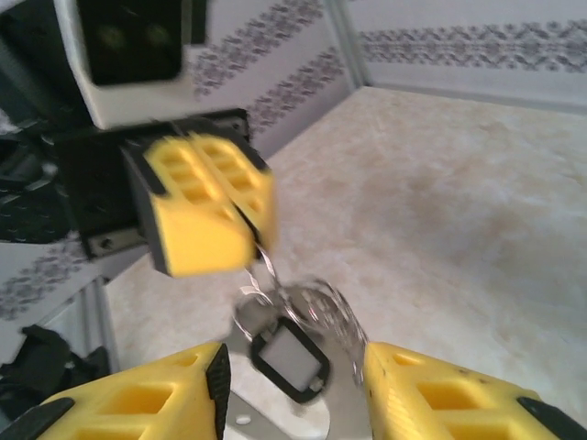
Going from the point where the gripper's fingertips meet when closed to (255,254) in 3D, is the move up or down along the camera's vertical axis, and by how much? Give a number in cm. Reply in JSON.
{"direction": "up", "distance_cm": 2.4}

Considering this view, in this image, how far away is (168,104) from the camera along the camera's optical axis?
0.175 meters

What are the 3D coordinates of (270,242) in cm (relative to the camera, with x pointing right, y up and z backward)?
(-0.9, -0.7, -13.7)

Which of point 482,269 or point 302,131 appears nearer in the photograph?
point 482,269

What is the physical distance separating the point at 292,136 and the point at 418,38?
0.326m

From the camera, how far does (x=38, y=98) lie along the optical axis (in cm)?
19.9

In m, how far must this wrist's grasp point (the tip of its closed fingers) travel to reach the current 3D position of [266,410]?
0.331

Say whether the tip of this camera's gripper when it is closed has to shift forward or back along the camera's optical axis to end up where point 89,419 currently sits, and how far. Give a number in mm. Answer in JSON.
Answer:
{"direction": "back", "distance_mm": 35}

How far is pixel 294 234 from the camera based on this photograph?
56.5cm

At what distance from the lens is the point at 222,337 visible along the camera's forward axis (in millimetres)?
479

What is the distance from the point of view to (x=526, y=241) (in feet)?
1.273

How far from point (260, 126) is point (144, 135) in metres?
0.658

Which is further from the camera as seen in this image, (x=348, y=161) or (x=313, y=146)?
(x=313, y=146)

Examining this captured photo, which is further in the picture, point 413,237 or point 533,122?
point 533,122

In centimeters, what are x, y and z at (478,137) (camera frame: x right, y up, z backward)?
(27.7, 13.1, -53.9)

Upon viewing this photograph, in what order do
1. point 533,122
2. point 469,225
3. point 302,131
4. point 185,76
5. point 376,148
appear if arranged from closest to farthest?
point 185,76 → point 469,225 → point 533,122 → point 376,148 → point 302,131

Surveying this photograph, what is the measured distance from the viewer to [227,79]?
2.372ft

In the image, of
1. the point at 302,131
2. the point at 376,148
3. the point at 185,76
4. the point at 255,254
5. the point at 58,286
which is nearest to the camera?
the point at 255,254

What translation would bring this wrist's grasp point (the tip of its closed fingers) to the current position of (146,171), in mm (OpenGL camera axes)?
(-57, 55, -45)

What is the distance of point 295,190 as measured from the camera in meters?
0.651

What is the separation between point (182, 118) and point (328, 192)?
44.3 cm

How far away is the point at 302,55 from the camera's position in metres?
0.784

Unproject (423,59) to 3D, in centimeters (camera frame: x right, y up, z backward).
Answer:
(24.9, 31.7, -68.9)

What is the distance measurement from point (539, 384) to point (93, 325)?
648 mm

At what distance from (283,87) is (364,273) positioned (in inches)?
19.91

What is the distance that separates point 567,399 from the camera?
28.1 centimetres
